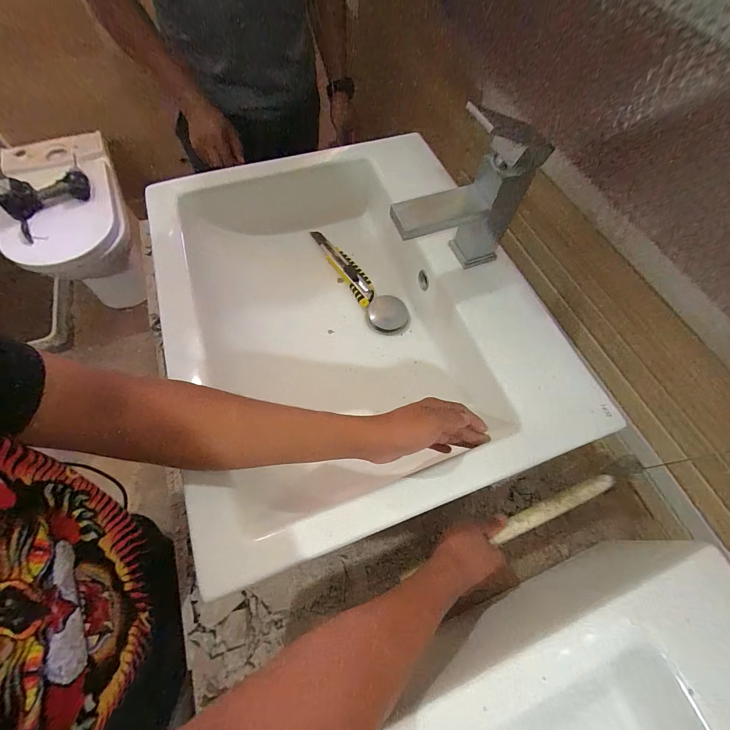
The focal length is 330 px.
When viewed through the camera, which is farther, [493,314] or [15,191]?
[15,191]

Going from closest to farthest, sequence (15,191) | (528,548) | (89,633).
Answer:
(89,633), (528,548), (15,191)

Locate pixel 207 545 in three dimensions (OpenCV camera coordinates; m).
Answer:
(-0.144, 0.165, 0.299)

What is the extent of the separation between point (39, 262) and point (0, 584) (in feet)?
4.95

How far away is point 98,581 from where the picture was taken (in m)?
0.28

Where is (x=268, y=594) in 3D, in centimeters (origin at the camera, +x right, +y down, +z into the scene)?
(-12.0, 28.7, 40.9)

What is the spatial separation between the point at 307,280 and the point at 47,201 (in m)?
1.42

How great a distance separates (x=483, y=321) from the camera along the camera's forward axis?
42.0 centimetres

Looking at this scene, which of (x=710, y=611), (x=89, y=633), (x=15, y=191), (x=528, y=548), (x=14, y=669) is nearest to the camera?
(x=14, y=669)

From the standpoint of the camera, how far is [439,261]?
539 mm

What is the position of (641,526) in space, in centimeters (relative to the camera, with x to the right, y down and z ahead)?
(39.8, 23.2, 46.9)

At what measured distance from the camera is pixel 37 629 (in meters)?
0.21

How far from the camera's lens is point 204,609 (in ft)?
1.32

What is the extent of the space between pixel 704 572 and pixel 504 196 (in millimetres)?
431

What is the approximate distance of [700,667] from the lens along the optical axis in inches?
12.19

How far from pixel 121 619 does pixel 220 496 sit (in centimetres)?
13.2

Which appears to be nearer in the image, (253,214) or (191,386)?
(191,386)

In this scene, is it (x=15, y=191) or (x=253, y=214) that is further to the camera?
(x=15, y=191)

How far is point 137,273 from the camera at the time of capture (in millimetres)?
1506

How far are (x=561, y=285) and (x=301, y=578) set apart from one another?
0.56 meters

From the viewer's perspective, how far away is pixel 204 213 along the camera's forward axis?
540 mm

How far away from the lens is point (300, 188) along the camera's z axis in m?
0.56

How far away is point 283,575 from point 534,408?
37.1 cm
